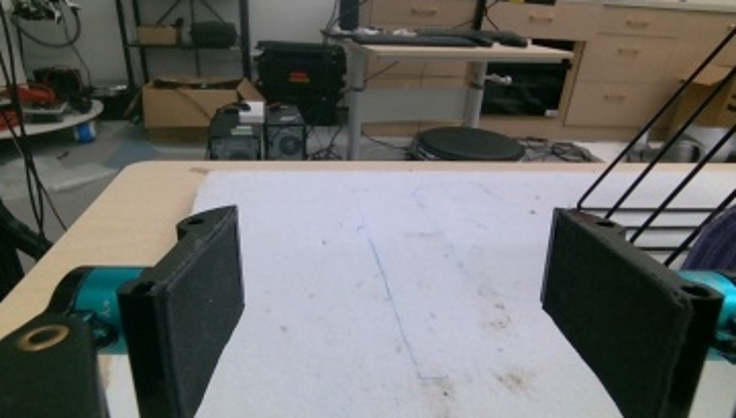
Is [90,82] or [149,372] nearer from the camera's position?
[149,372]

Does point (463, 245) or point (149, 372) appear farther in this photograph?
point (463, 245)

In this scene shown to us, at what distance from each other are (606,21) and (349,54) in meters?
1.63

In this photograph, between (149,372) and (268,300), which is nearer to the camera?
(149,372)

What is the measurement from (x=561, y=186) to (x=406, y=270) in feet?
0.74

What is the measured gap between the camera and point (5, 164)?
6.576 ft

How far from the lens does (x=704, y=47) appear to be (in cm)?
276.5

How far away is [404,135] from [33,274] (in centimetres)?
253.0

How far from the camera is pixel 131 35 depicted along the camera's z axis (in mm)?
2776

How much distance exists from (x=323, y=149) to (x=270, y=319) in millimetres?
2176

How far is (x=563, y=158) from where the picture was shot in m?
2.57

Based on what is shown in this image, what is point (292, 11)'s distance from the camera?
285.3 cm

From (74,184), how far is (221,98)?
82.9 centimetres

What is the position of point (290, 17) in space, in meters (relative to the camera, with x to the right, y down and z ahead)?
(-0.506, -1.246, 2.866)

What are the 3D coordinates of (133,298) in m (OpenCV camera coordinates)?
(-0.036, 0.014, 0.066)

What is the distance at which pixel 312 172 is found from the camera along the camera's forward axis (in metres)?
0.43

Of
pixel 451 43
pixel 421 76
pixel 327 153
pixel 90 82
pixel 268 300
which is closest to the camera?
pixel 268 300

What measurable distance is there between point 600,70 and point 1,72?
3335 mm

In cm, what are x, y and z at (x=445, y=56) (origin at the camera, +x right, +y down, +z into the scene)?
(25.2, -50.0, 146.3)

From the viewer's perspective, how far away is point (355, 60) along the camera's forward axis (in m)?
1.83

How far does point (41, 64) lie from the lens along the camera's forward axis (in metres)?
2.65

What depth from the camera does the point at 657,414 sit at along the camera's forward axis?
0.07m

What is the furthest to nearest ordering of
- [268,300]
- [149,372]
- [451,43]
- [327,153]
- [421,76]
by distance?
1. [421,76]
2. [327,153]
3. [451,43]
4. [268,300]
5. [149,372]
